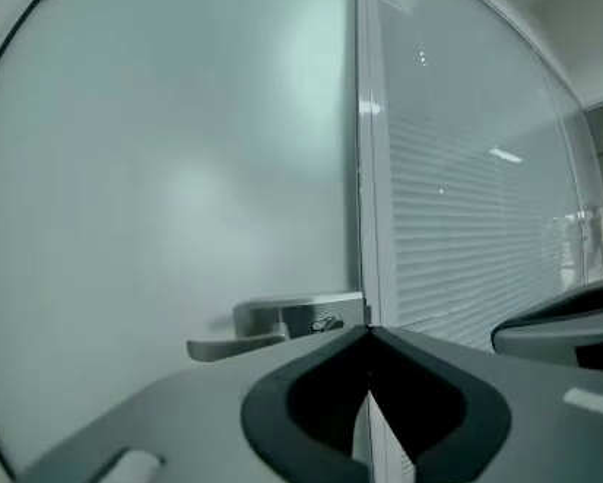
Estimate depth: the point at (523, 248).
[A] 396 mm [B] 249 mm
A
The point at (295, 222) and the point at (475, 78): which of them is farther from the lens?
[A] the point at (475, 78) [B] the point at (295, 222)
A
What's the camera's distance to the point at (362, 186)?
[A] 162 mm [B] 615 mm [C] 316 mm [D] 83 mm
C
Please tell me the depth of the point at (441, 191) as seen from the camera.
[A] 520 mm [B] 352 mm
B
